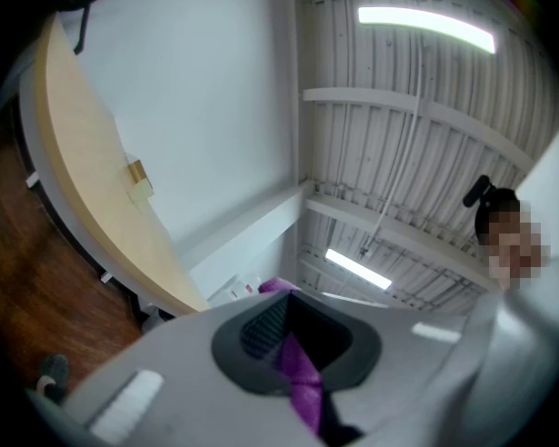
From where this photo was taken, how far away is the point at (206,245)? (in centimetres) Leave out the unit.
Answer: 129.9
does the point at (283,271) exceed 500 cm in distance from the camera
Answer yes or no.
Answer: No
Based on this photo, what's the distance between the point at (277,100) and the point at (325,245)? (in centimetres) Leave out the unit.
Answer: 281.8
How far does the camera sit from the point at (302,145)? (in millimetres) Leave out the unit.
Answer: 1778
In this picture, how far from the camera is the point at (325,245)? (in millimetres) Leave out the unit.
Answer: 2994
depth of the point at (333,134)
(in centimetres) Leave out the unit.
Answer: 164.6
